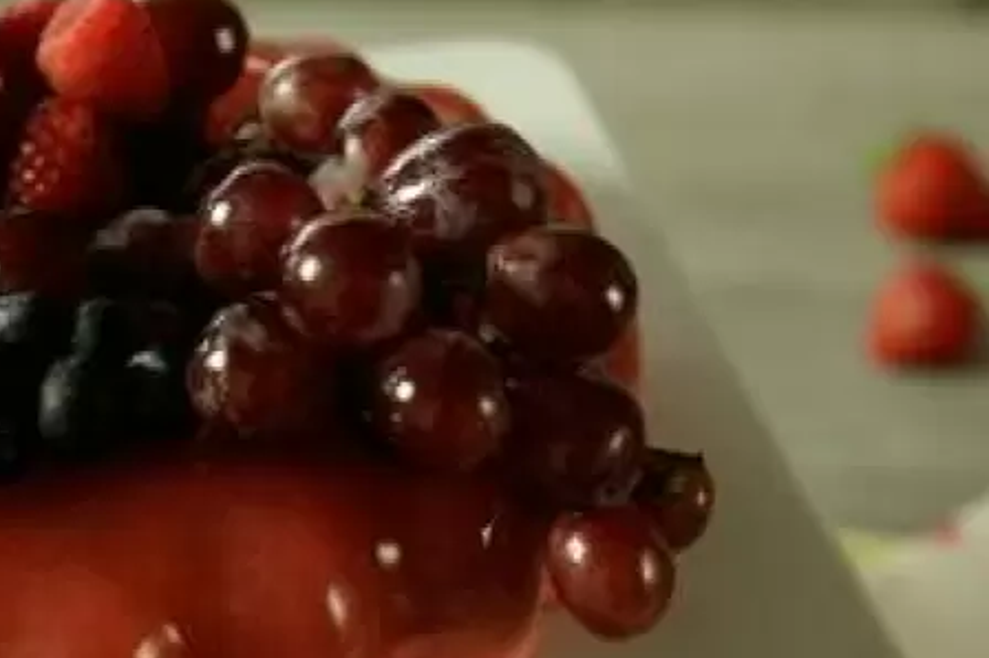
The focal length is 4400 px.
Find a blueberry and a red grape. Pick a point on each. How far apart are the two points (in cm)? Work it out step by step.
Blueberry: at (78, 407), depth ~ 57.6 cm
Red grape: at (464, 190), depth ~ 58.4 cm
Offset across the image ~ 5.8 cm
Depth offset = 58.4 - 57.6 = 0.8 cm
Distance = sqrt(offset across the image**2 + depth offset**2) = sqrt(5.8**2 + 0.8**2) = 5.9 cm
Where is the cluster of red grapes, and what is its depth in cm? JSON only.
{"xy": [440, 323], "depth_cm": 58.7}
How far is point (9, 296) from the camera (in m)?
0.577
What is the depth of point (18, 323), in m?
0.573
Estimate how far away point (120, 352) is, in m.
0.579
